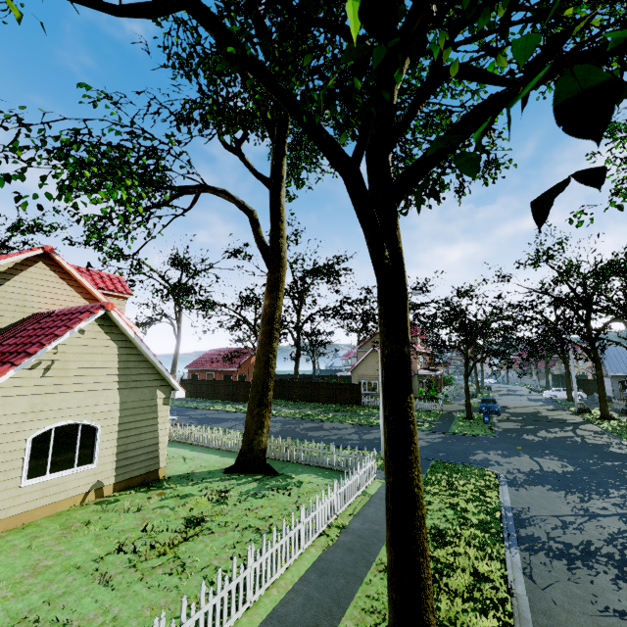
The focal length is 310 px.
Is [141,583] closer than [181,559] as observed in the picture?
Yes

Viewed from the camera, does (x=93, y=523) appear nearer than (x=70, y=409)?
Yes

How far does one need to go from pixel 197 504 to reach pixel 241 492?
4.87ft

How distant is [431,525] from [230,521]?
5884 millimetres

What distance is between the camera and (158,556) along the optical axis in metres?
7.44

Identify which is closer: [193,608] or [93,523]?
[193,608]

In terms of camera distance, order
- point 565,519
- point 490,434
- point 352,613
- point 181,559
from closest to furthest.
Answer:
point 352,613, point 181,559, point 565,519, point 490,434

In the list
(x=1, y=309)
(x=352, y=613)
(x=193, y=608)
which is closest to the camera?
(x=193, y=608)

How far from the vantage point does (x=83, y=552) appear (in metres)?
7.59

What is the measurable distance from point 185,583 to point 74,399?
6852 mm

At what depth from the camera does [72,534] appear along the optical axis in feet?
27.4

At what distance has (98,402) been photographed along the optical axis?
10.8m

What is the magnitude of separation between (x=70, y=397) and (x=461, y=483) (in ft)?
47.5

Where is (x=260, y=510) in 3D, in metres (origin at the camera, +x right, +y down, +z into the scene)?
(-1.67, 6.16, 9.79)

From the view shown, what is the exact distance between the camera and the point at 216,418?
88.7 feet

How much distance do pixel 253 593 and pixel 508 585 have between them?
5496 mm

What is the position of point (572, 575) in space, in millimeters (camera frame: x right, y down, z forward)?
(5934, 6002, 7180)

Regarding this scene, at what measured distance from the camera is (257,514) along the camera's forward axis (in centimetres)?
944

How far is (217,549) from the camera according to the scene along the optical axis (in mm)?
7789

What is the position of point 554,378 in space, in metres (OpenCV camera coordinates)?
(46.63, 12.63, 60.78)

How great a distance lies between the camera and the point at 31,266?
13.4m

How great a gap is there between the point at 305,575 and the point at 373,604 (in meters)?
1.59

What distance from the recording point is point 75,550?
7.66m
